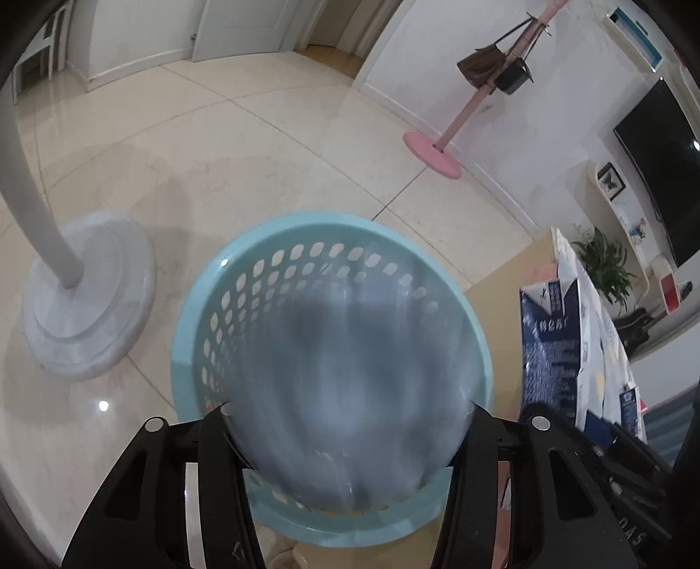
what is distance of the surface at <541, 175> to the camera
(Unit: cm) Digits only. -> 115.9
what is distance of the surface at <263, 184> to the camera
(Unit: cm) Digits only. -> 66.1
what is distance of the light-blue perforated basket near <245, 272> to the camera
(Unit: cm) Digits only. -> 19.7
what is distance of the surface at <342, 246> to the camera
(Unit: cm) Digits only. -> 25.5
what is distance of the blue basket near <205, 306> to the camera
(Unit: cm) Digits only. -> 15.2
